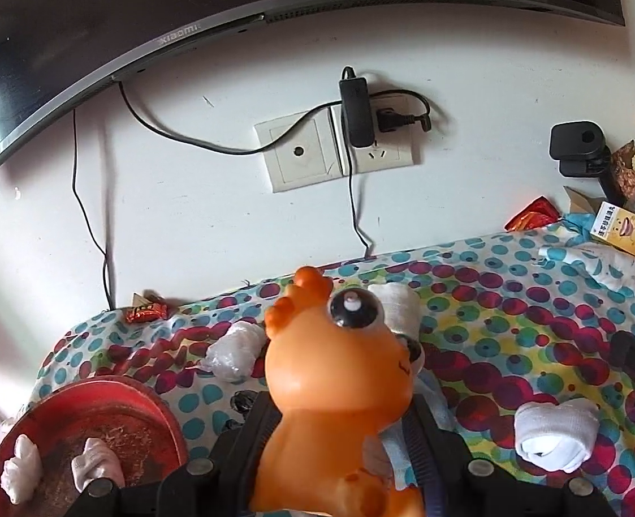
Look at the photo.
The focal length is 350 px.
**Question:** Which of the point at (255, 217) and the point at (179, 383) is the camera farther from?
**Answer:** the point at (255, 217)

**Question:** How far back from the lens is the point at (224, 512)? Answer in inches.
**Answer:** 2.2 inches

**Question:** Looking at this photo, what's the depth of the point at (573, 219)? Answer in inches.
**Answer:** 16.2 inches

**Question:** Depth of the point at (351, 401) from the viewer? Answer in inches.
**Answer:** 3.2 inches

**Question:** At what distance from the camera does the point at (324, 352) appear? Answer in inches.
**Answer:** 3.5 inches

